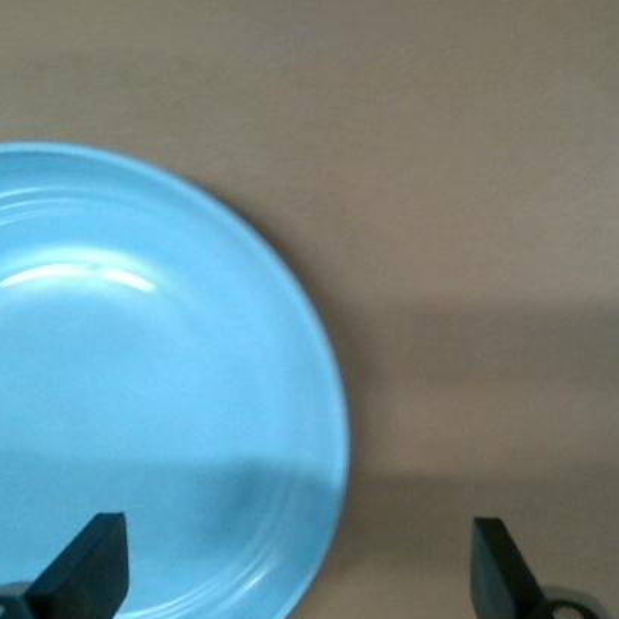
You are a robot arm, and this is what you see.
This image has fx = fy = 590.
How far ahead, along the approach direction, is the blue plate at <64, 391> from the gripper fingers? Report lengths in millimeters. Answer: 57 mm.
Which direction along the image's vertical axis must the gripper shift to point at the blue plate at <64, 391>? Answer: Up.
What direction, left or right, puts the gripper in line with the blue plate at <64, 391>? Answer: Left.
